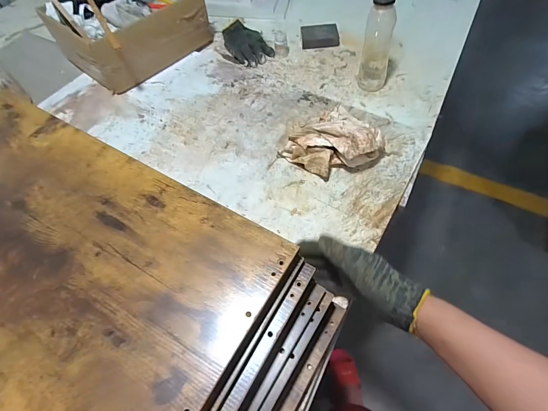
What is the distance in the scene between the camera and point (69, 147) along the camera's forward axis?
1.420 ft

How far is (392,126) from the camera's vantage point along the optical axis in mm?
624

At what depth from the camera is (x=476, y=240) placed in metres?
1.487

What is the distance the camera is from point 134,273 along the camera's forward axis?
32.7 centimetres

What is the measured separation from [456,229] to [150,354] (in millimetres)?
1616

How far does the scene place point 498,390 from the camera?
0.901ft

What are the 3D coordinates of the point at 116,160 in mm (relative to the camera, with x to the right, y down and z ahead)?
(-220, -63, 417)

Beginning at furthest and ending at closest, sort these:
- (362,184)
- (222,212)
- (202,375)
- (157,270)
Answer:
(362,184) > (222,212) > (157,270) > (202,375)

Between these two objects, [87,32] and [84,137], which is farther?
[87,32]

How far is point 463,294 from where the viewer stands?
4.847 ft

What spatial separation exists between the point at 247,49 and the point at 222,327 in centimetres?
72.0

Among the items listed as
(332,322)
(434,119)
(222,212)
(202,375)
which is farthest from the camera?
(434,119)

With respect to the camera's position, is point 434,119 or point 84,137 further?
point 434,119

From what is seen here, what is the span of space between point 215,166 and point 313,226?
0.231 meters

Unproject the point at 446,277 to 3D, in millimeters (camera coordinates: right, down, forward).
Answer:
(866, 363, 1500)

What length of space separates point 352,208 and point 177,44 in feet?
1.998

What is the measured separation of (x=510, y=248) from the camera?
1441mm

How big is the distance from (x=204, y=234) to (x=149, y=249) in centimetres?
6.4

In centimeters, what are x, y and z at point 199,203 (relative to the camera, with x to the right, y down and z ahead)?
(-9.2, -0.3, 37.0)

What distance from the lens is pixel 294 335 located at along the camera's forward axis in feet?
1.172

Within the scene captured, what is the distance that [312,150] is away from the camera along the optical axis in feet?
1.802

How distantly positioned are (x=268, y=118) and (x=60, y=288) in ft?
1.598
